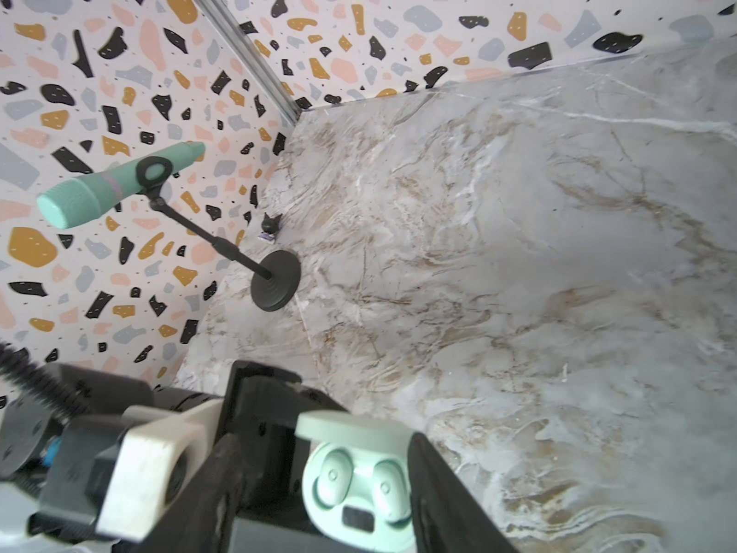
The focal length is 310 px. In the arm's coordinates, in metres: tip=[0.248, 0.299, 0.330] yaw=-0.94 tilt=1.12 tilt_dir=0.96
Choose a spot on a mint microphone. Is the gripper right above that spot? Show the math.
Mint microphone: at (117, 187)
Spot straight below the gripper: (372, 456)
Offset right in the picture ~ -0.280 m
Offset up in the picture ~ 0.265 m
Picture right, in the arm's axes = (cos(yaw), sin(yaw)) = (cos(-0.94), sin(-0.94)) = (0.590, -0.808)
Picture up, in the arm's axes = (-sin(yaw), cos(yaw)) = (0.808, 0.590)
Move = offset right * picture right + offset up * picture up = -0.280 * (0.590, -0.808) + 0.265 * (0.808, 0.590) = (0.049, 0.383) m
New position = tip + move = (0.248, 0.299) + (0.049, 0.383) = (0.297, 0.682) m
Length of the move = sqrt(0.049**2 + 0.383**2) = 0.386 m
Lined up (within 0.02 m)? 0.386 >= 0.02, so no
